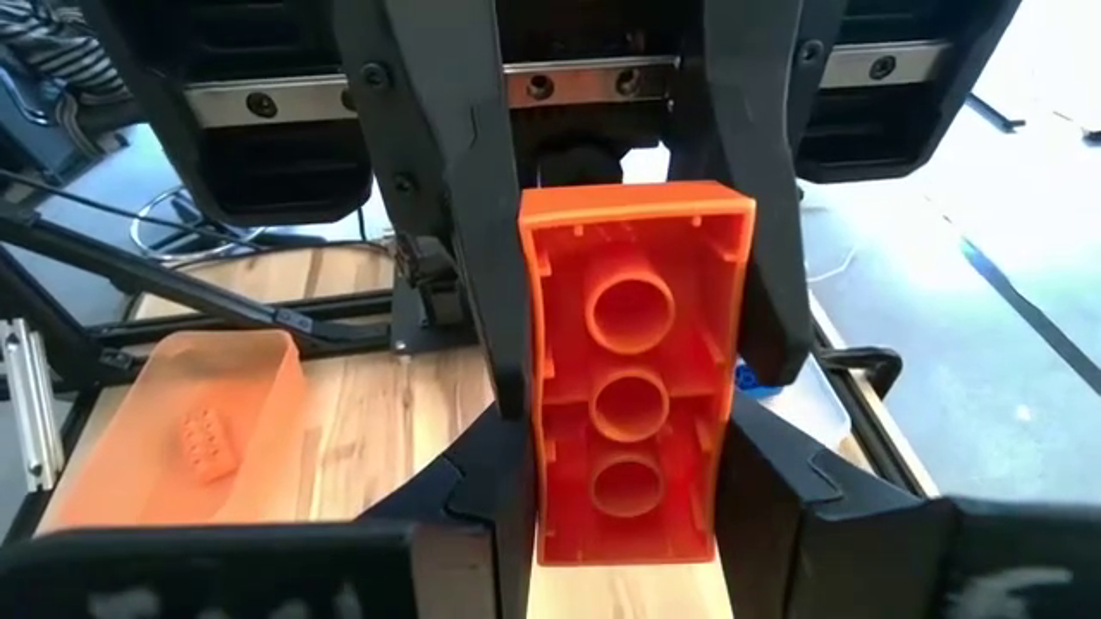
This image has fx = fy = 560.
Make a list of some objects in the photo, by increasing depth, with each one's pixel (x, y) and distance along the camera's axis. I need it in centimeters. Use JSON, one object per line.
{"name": "orange toy brick", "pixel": [635, 291], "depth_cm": 8.4}
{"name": "orange toy brick", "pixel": [207, 446], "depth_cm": 49.9}
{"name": "orange plastic bin", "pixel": [207, 432], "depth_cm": 50.3}

